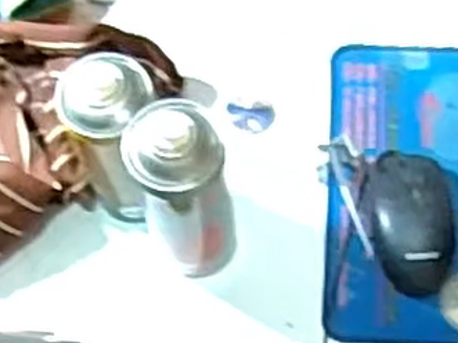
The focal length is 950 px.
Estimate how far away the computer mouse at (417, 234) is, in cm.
74.5
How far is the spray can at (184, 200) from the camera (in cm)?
67.5
